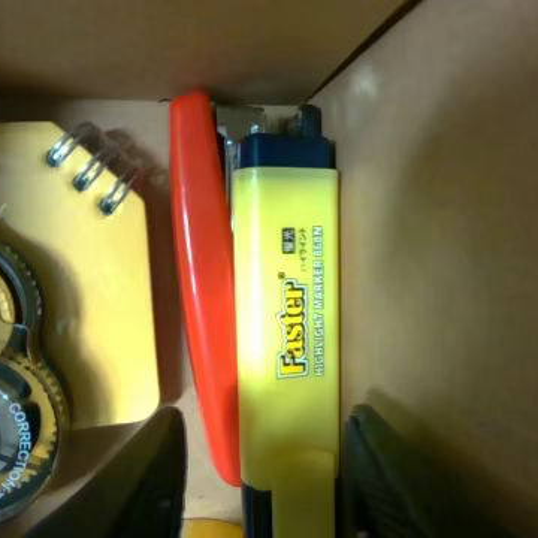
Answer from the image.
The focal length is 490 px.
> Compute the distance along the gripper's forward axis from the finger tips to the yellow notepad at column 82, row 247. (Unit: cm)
Roughly 4.1 cm ahead of the tips.
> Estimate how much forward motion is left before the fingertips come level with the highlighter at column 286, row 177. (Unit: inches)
About 1.5 in along the axis.
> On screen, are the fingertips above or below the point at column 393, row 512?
The fingertips appear above the point at column 393, row 512 in the 2D image.
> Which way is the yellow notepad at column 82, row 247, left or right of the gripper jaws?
For the yellow notepad at column 82, row 247, it's left.
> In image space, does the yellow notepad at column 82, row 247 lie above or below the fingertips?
In the photo, the yellow notepad at column 82, row 247 is above the fingertips.
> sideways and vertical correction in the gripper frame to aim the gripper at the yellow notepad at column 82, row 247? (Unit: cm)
Go 4.5 cm to the left and 2.5 cm up.
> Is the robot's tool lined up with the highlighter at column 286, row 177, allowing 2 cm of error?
No.
